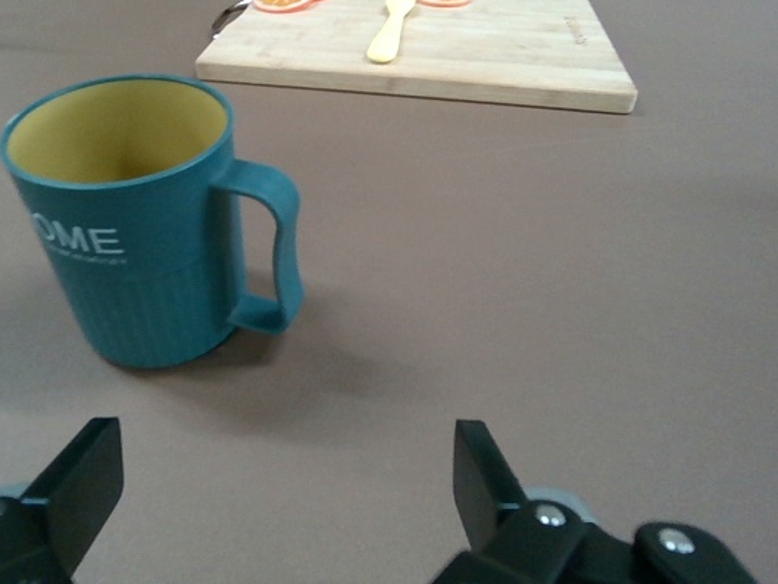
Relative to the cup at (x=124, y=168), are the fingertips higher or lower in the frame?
lower

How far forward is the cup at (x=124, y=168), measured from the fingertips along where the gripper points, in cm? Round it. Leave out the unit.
10

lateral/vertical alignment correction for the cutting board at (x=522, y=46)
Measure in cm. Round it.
right 17 and up 19

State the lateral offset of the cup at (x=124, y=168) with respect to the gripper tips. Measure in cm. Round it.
left 8

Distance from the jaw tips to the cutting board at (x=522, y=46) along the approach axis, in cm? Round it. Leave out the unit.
32

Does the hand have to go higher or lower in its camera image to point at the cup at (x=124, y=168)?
up

